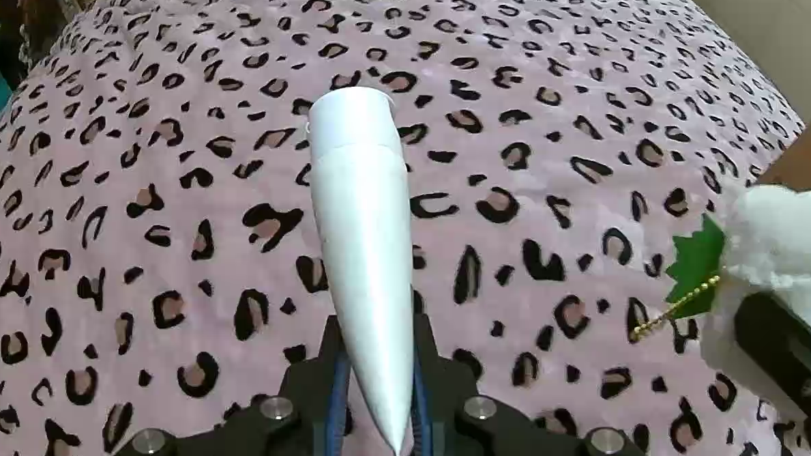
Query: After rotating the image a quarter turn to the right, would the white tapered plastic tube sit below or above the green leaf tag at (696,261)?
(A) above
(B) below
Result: A
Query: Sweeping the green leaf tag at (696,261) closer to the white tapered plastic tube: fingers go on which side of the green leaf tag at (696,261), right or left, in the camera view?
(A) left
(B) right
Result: B
